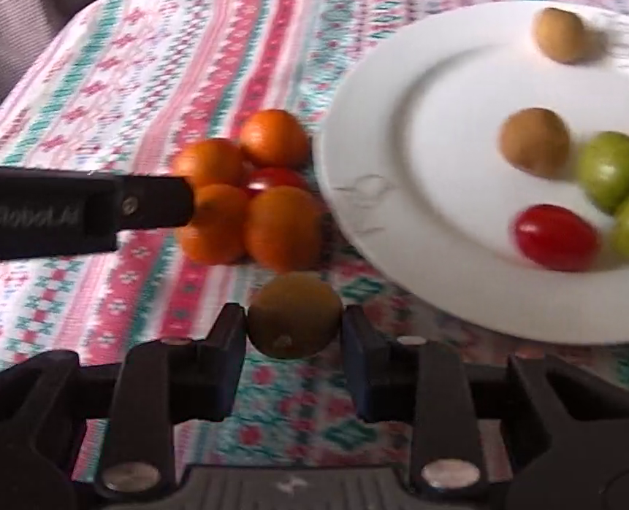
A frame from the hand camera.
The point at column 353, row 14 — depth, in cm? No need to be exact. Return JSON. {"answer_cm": 31}
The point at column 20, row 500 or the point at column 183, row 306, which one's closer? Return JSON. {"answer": "point at column 20, row 500"}
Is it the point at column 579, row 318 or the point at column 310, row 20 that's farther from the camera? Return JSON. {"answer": "point at column 310, row 20"}
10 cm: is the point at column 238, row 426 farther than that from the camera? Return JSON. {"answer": true}
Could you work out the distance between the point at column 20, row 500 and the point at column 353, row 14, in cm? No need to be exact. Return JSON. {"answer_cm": 32}
